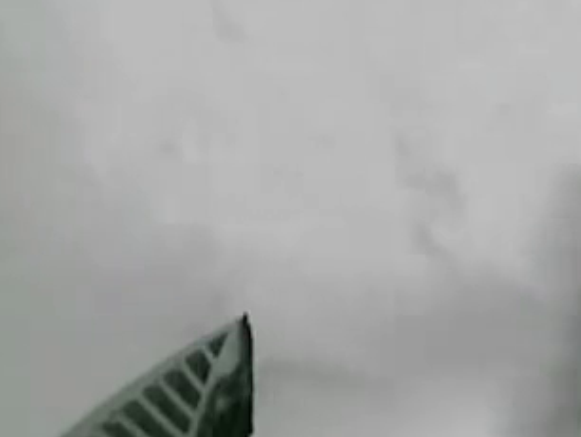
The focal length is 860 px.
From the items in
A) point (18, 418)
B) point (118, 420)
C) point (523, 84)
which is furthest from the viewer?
point (18, 418)

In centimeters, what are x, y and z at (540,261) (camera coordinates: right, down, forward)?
(4.2, 0.7, 14.4)

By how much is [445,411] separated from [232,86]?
0.069 meters

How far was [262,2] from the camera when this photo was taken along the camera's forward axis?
14.9cm

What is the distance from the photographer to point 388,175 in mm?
148

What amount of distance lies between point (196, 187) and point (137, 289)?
0.080 feet

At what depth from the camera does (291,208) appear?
154 mm

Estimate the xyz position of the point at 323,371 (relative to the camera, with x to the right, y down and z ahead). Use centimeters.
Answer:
(0.6, 2.8, 15.8)

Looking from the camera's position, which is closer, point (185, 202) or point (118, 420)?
point (118, 420)

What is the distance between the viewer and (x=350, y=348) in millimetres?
156

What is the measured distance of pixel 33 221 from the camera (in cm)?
17.1

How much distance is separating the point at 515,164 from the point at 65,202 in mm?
86

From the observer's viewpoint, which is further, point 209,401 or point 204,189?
point 204,189

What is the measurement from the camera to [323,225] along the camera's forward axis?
153 mm

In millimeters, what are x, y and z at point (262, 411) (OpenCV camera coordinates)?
(-5, 36, 163)

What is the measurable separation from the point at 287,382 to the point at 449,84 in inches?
2.45

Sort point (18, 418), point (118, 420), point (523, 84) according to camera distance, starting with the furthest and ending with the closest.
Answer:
1. point (18, 418)
2. point (523, 84)
3. point (118, 420)

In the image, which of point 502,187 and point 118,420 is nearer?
point 118,420

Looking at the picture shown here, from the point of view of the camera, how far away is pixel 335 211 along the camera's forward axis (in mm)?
152

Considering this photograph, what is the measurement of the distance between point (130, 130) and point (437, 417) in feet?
0.253

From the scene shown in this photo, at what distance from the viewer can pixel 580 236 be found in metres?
0.141

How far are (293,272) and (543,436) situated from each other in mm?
52

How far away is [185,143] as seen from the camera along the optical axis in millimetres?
158
